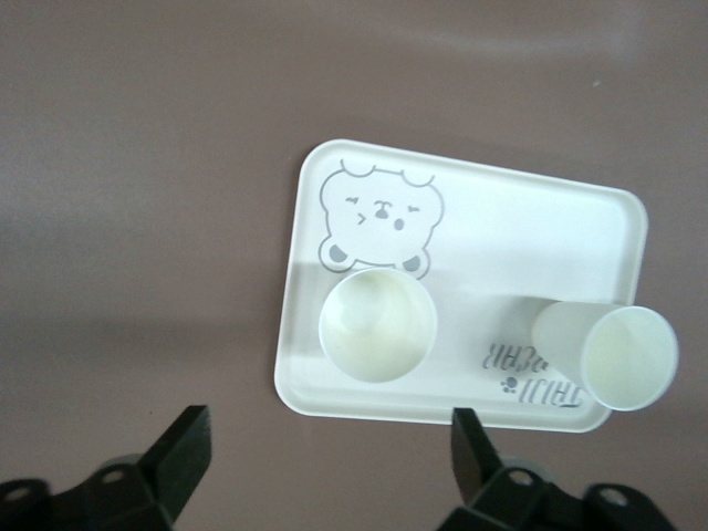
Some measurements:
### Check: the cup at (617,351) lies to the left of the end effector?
no

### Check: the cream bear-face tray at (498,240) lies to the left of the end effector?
no

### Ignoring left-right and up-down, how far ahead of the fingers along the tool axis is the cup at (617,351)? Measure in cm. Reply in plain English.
Depth-wise, along the approach, the cup at (617,351) lies in front of the fingers by 16.7 centimetres.

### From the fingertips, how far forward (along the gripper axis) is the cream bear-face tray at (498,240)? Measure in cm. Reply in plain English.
To be level with the cream bear-face tray at (498,240), the gripper must still advance 20.7 centimetres.

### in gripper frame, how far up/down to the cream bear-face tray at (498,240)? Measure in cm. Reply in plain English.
The up/down offset of the cream bear-face tray at (498,240) from the tool axis, in gripper coordinates, is 7.0 centimetres up.

